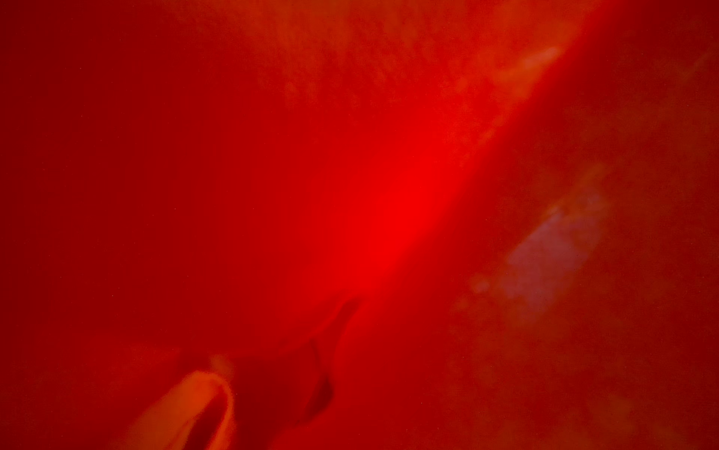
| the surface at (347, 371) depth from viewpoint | 12 centimeters |
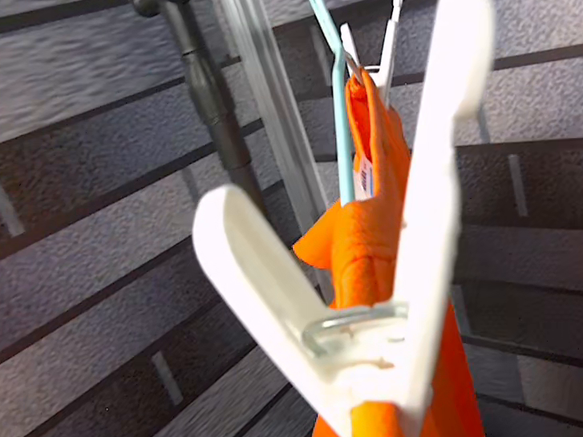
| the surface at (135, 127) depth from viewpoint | 65 centimeters |
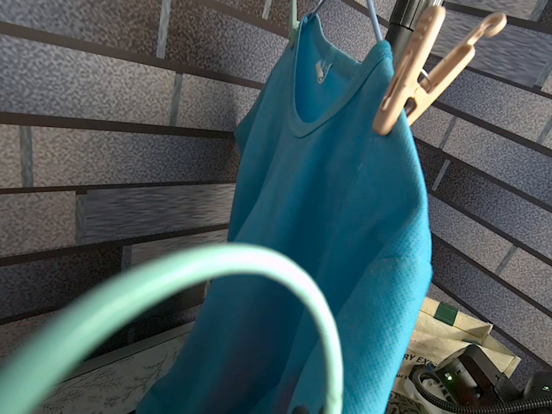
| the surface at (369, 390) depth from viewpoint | 13 centimeters |
